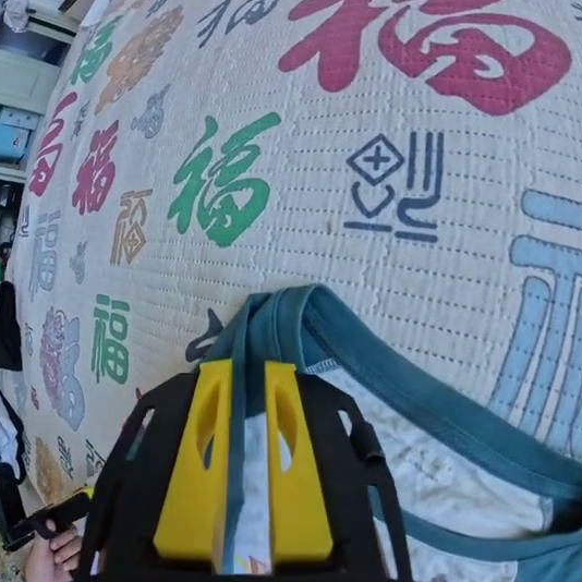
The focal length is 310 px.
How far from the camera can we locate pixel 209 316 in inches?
10.08

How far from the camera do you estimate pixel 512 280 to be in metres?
0.159

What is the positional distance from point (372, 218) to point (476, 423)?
142mm

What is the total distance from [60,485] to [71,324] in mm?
392

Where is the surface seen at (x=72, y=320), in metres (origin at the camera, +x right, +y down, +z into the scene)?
(-0.344, 0.030, 0.409)

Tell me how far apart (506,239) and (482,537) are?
7.15 inches

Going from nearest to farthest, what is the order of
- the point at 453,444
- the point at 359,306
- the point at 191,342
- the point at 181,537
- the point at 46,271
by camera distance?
the point at 181,537 < the point at 453,444 < the point at 359,306 < the point at 191,342 < the point at 46,271

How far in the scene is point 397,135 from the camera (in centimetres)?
20.0

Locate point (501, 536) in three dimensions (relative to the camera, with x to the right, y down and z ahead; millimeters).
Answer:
(141, 138, 125)

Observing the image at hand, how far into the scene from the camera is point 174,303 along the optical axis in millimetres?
282

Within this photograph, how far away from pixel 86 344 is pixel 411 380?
420mm

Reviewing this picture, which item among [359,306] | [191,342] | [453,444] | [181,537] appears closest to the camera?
[181,537]

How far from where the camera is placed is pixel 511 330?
0.510ft

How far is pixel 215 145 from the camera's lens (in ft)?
0.910

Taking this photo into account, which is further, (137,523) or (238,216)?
(238,216)

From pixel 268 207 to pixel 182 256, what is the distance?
9.9cm

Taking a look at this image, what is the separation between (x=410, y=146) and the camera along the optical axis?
0.195m

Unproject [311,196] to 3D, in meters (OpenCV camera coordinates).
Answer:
(0.015, -0.069, 0.225)

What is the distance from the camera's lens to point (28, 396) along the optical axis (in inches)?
21.35

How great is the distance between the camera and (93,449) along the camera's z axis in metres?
0.360

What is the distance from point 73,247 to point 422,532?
57.1 cm

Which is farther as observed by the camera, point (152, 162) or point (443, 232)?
point (152, 162)

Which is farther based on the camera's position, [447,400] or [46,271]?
[46,271]
